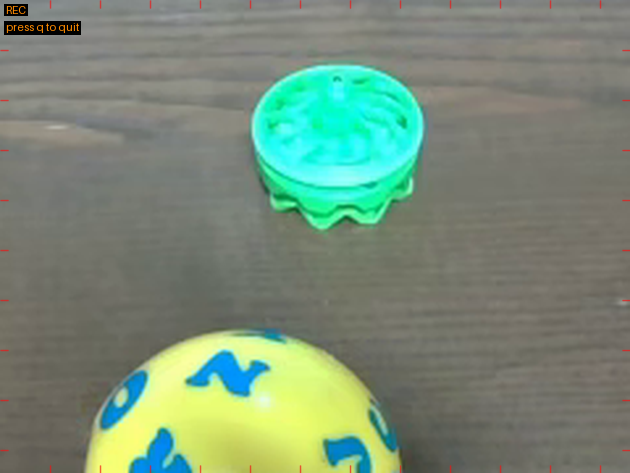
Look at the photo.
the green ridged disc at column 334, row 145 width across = 4.9 cm.
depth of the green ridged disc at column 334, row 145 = 25.6 cm.
